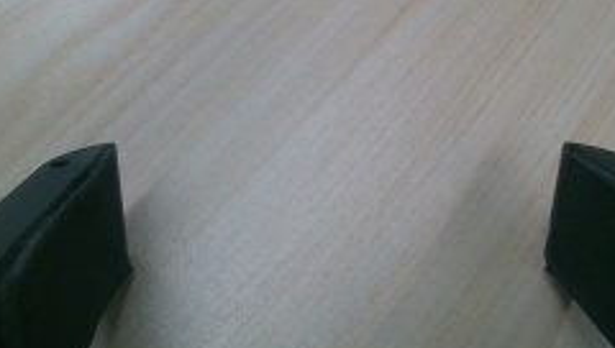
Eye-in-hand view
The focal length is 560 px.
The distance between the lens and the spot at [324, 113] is 12 cm.
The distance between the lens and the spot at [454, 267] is 11 cm.
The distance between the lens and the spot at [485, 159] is 12 cm.
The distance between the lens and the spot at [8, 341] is 6 cm.
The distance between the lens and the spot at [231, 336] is 10 cm.
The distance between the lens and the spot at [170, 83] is 12 cm.
